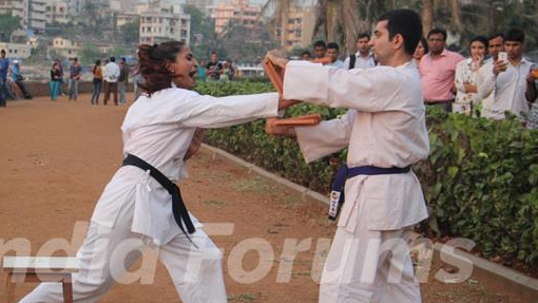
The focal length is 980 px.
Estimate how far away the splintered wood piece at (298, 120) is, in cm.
535.5
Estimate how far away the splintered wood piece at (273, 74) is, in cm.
536.7
